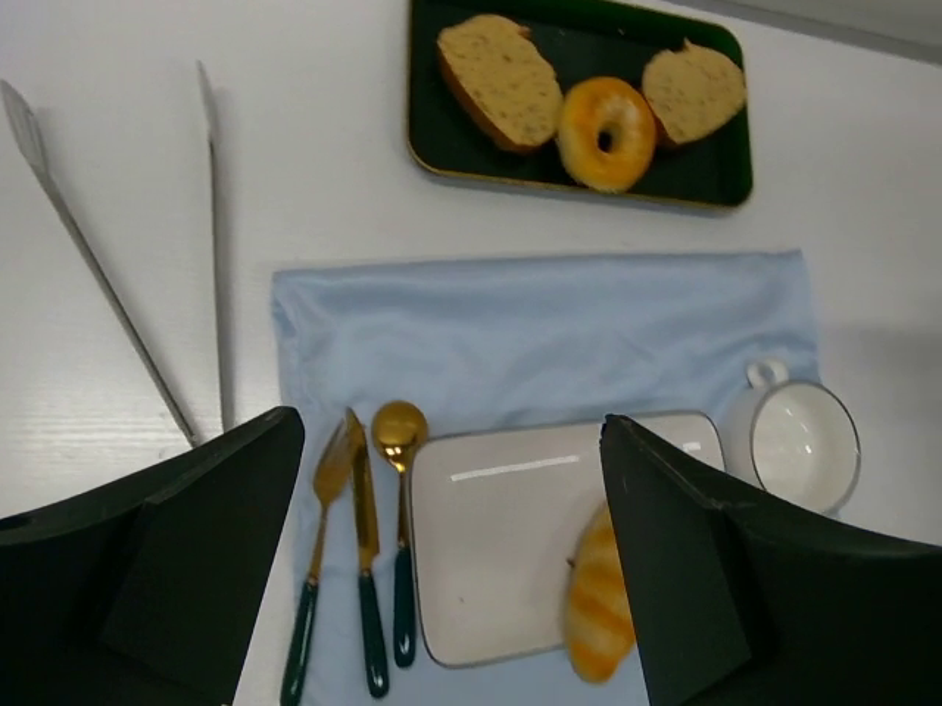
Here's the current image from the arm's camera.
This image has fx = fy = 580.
1. Determine if the light blue cloth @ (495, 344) is positioned left of the end effector. Yes or no?
no
2. Determine if the bread @ (495, 72) is positioned left of the end effector. Yes or no?
no
3. Determine if the white rectangular plate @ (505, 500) is positioned left of the end effector. Yes or no?
no
